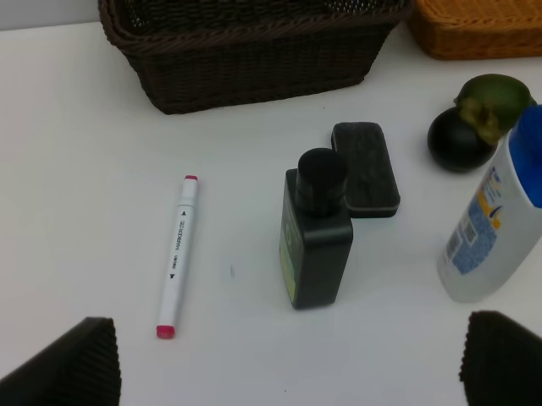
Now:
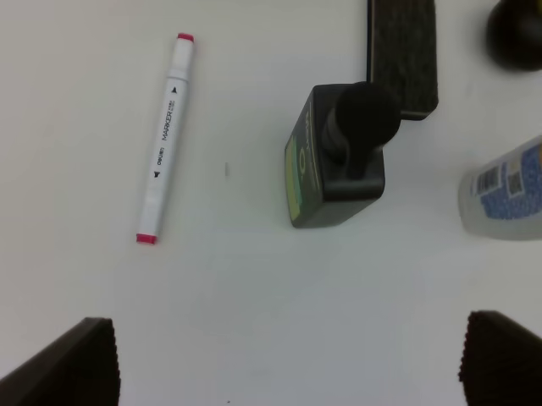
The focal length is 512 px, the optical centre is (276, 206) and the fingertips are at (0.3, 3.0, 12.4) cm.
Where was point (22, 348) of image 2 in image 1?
out of view
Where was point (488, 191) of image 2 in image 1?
[455, 252]
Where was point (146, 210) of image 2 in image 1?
[164, 304]
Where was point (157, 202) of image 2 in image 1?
[173, 297]
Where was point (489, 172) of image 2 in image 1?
[452, 236]
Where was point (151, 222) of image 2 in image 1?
[168, 314]
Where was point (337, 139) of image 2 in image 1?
[304, 189]
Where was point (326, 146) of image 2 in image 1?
[300, 205]
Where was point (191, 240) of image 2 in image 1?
[206, 330]
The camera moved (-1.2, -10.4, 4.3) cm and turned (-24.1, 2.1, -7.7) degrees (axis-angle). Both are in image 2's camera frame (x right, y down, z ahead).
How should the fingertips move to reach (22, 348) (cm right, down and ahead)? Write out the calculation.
Match in image 1: out of view, so can't triangulate
Depth by eye ≈ 31.9 cm
Right of the camera ≈ -15.6 cm
Down from the camera ≈ 8.8 cm
From the fingertips = (right, down, depth) − fingertips = (-15.6, 8.8, 31.9) − (0.3, 3.0, 12.4) = (-15.9, 5.8, 19.5) cm
Is that point where the fingertips would close? no
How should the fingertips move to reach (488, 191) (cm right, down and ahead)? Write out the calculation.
Match in image 1: (455, 252)
Lens distortion: small
With the camera's turn undone = (455, 252) rotated by (24.1, -2.1, 7.7) degrees = (448, 55)
Disparity in y = 55 − 191 = -136 px
Pixels from centre = 55 − 206 = -151 px
Depth = (focal length × move down − pixels from centre × move ahead) ÷ disparity = (512 × (-10.4) − (-151) × 4.3) ÷ (-136) = (-5324.8 − (-649.3)) ÷ (-136) = -4675.5 ÷ (-136) = 34.4 cm
Right of the camera = (x − centre x) × depth ÷ focal length = (488 − 276) × 34.4 ÷ 512 = 14.2 cm
Down from the camera = (y − centre y) × depth ÷ focal length = (191 − 206) × 34.4 ÷ 512 = -1.0 cm
From the fingertips = (right, down, depth) − fingertips = (14.2, -1.0, 34.4) − (0.3, 3.0, 12.4) = (13.9, -4.0, 22.0) cm
Is that point where the fingertips would close? no
